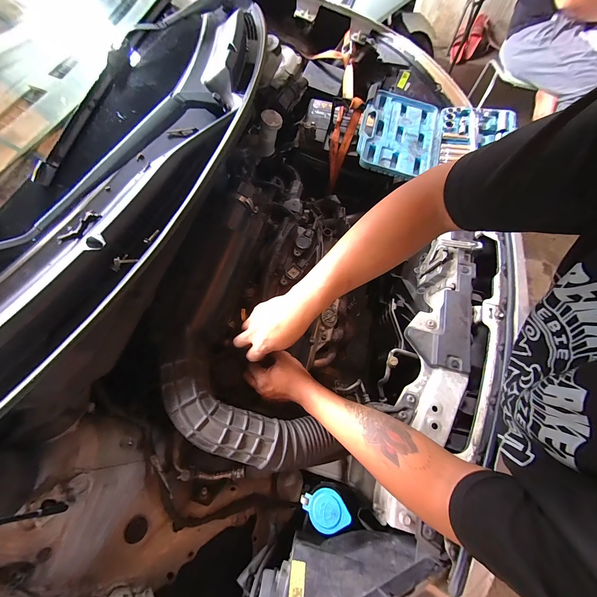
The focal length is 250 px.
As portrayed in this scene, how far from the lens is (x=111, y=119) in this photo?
42.2cm

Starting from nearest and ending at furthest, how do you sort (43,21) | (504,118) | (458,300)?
(458,300) < (504,118) < (43,21)

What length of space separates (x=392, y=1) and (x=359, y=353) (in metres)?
1.885

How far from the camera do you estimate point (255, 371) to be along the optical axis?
449 millimetres

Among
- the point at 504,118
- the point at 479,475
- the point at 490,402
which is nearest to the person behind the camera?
the point at 479,475

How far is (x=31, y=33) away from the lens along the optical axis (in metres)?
0.764

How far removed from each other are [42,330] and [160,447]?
315 millimetres

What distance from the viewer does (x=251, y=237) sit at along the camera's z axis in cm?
57.4

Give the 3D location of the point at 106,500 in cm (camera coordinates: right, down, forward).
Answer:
(-30.6, 32.2, 40.5)

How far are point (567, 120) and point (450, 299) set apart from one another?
0.369 m

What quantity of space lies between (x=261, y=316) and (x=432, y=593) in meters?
0.444

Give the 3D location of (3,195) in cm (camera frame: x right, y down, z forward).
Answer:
(-97.2, -34.1, 83.7)

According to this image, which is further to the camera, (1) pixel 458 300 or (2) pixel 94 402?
(1) pixel 458 300

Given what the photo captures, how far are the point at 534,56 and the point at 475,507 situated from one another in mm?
2075

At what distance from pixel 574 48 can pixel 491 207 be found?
74.27 inches

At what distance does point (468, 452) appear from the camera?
41.7 centimetres

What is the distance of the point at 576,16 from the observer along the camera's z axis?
4.076 feet

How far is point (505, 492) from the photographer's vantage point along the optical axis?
0.776 feet

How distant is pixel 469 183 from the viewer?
10.09 inches

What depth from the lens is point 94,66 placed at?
0.849 m

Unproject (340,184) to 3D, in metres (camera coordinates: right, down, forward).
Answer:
(0.134, -0.365, 0.814)

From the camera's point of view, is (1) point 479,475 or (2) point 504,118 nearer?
(1) point 479,475

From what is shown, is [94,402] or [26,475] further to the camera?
[94,402]
